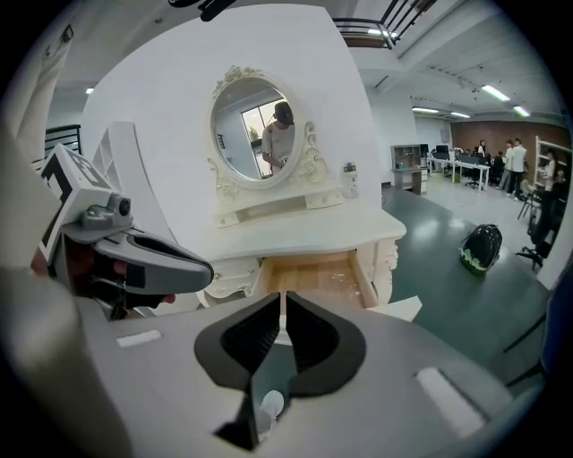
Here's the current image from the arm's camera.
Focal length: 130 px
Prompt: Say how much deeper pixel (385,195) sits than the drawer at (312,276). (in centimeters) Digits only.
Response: 215.7

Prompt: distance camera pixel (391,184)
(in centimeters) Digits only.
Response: 303.8

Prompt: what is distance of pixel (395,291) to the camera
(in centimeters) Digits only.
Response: 82.1

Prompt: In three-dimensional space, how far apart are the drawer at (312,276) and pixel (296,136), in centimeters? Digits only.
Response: 64.1

